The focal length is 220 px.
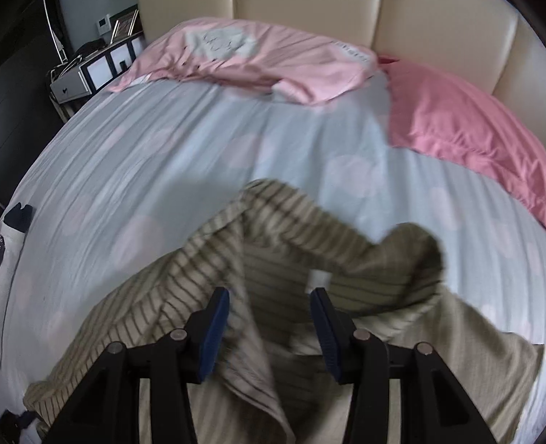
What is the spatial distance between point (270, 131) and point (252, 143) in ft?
0.113

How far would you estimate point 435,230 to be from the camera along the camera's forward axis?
8.01 inches

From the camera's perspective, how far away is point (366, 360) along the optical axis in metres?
0.059

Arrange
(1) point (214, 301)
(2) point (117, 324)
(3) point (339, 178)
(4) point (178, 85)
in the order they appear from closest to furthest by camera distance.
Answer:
1. (1) point (214, 301)
2. (2) point (117, 324)
3. (3) point (339, 178)
4. (4) point (178, 85)

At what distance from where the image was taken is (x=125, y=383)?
4.7 cm

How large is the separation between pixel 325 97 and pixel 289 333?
0.347 m

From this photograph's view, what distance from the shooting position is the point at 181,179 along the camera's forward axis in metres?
0.243

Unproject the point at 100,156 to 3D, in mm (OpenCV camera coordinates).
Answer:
(-294, -119, 284)

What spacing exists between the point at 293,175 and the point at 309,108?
0.524 ft

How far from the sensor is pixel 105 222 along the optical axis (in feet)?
0.702

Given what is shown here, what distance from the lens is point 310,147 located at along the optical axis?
26.9cm

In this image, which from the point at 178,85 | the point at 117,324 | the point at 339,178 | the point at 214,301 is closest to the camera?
the point at 214,301

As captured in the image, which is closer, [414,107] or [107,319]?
[107,319]

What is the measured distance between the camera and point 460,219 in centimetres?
21.1

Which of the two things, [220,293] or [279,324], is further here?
[279,324]

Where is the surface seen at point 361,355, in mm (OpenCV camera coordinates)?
(32, 47, 64)

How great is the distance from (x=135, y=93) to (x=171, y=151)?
0.317 metres

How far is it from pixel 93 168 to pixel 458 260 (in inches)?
20.81

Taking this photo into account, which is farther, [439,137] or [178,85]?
[178,85]

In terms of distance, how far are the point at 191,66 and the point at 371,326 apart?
598 millimetres

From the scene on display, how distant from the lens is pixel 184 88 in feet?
1.233

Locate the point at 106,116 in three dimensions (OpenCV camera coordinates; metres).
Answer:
(-0.374, -0.246, 0.356)

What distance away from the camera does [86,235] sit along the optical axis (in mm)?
204
